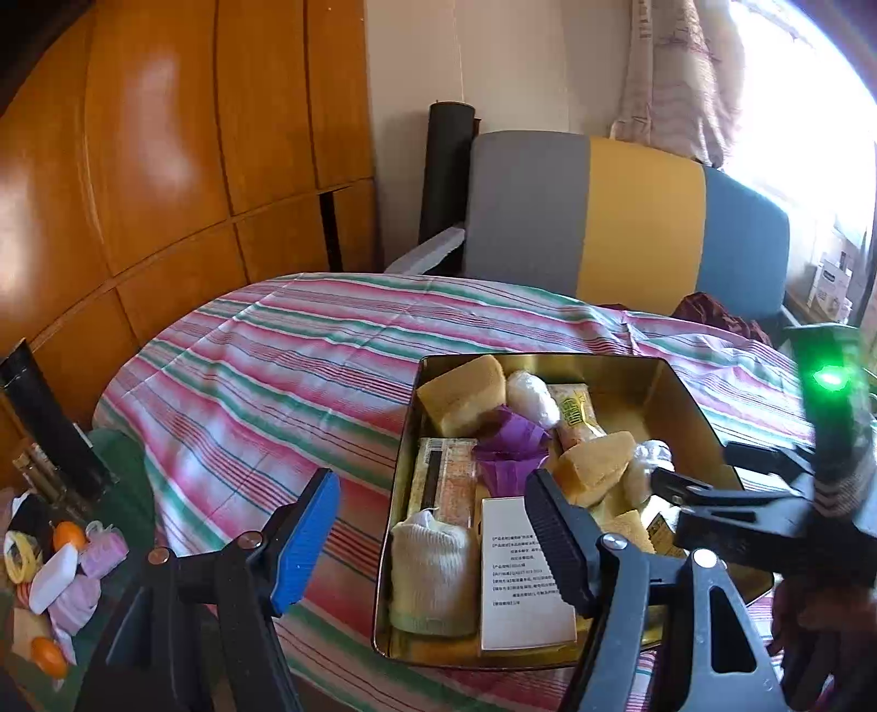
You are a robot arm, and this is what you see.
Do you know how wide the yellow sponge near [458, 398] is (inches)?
I'd put it at 3.0 in.
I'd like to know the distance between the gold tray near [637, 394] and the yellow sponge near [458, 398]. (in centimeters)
Estimated: 21.9 cm.
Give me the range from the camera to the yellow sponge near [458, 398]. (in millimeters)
Approximately 293 mm.
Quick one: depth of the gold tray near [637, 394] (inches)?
It's about 13.3 in away.
